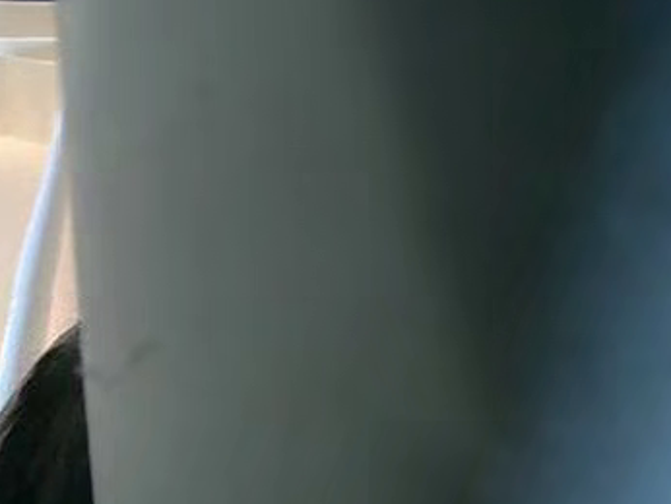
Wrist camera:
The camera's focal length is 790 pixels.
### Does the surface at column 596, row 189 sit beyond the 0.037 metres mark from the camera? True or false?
True.

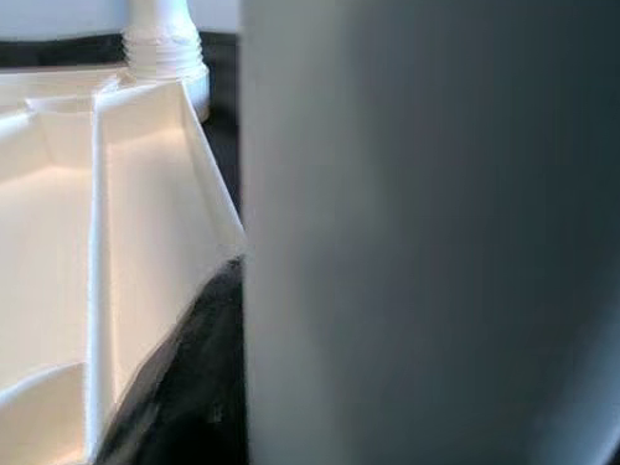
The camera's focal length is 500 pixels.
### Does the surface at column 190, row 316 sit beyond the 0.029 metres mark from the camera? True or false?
True.

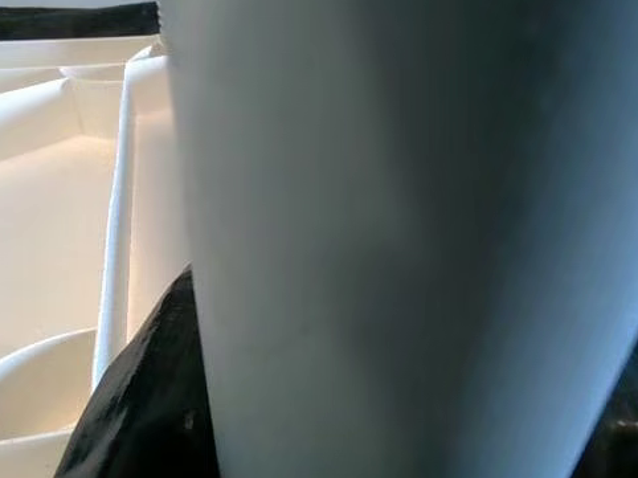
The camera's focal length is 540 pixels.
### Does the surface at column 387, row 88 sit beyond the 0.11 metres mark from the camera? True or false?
False.

